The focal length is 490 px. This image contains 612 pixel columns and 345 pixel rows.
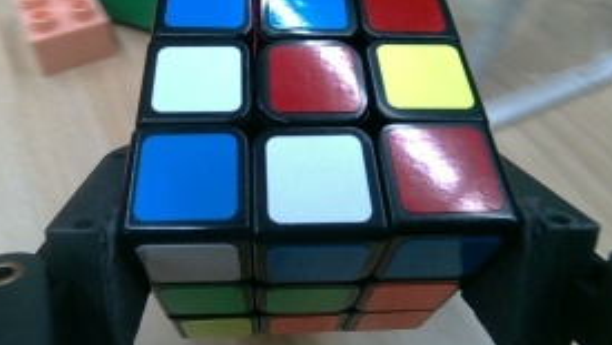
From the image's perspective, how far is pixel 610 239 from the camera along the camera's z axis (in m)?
0.184

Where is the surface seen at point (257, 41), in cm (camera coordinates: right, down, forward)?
(-0.9, -2.4, 8.7)

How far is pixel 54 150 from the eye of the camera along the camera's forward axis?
0.568 feet

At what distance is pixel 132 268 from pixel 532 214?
2.35 inches

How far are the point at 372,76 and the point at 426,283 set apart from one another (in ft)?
0.119

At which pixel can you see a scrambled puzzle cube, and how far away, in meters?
[310,83], 0.081 meters

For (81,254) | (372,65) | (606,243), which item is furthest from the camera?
(606,243)

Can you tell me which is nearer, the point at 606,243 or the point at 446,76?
the point at 446,76

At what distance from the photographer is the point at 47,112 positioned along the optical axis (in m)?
0.183

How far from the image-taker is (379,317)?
98 mm

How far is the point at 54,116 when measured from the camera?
0.596ft

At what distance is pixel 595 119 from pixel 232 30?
0.192 meters

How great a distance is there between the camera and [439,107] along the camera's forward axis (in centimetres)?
8.1

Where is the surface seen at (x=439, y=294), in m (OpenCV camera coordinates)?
(0.024, 0.022, 0.091)

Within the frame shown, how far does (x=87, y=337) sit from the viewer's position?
0.220 feet

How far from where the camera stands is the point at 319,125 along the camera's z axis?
0.078 m

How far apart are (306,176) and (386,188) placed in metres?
0.012

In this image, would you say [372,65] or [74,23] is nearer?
[372,65]
